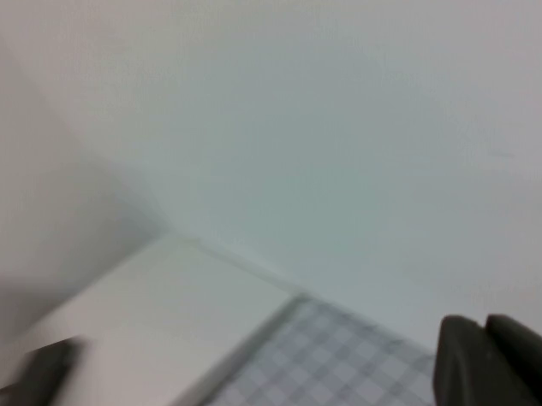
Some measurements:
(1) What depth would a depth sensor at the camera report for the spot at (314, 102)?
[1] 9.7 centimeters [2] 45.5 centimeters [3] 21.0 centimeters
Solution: [2] 45.5 centimeters
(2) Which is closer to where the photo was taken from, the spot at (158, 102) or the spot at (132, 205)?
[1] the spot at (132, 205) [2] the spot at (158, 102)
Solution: [2] the spot at (158, 102)
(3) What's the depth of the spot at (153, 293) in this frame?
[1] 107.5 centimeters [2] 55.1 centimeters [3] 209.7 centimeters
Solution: [1] 107.5 centimeters
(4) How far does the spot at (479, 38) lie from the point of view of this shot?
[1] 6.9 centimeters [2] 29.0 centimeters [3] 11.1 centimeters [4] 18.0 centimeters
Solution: [2] 29.0 centimeters
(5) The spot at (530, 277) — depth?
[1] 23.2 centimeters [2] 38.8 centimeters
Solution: [2] 38.8 centimeters
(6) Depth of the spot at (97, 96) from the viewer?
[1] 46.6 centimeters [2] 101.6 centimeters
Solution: [2] 101.6 centimeters
